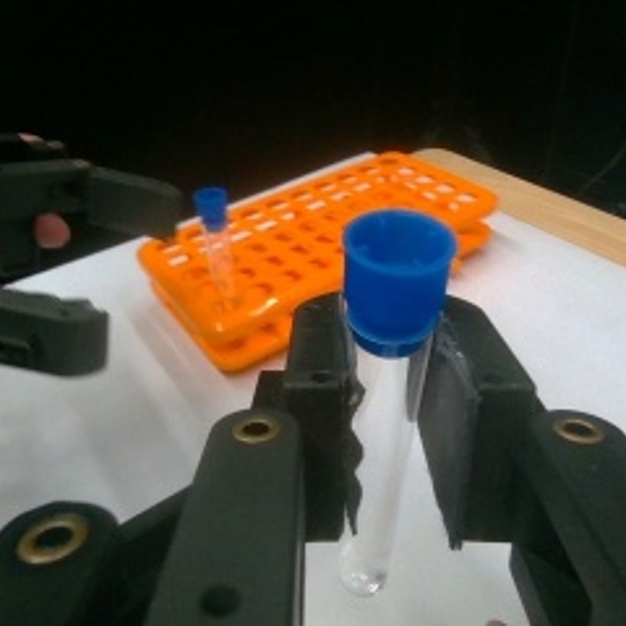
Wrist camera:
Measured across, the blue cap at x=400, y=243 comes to 0.5 inches.
